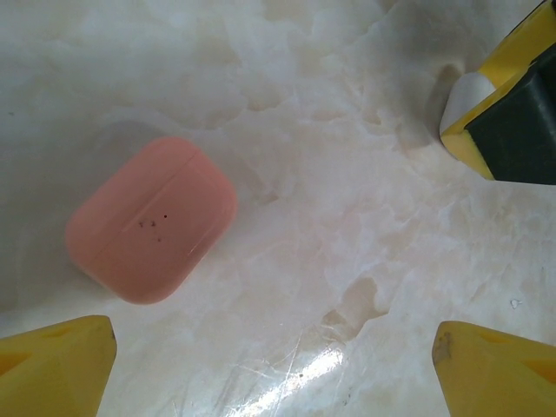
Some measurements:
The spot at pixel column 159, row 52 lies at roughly 0.144 metres from the camera.
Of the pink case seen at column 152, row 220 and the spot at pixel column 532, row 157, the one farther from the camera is the spot at pixel column 532, row 157.
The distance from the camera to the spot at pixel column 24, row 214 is 0.117 metres.
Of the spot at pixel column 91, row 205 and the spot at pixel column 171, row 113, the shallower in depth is the spot at pixel column 91, row 205.
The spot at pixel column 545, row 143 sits 0.160 metres from the camera.
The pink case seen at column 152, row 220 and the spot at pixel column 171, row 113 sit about 0.052 metres from each other.
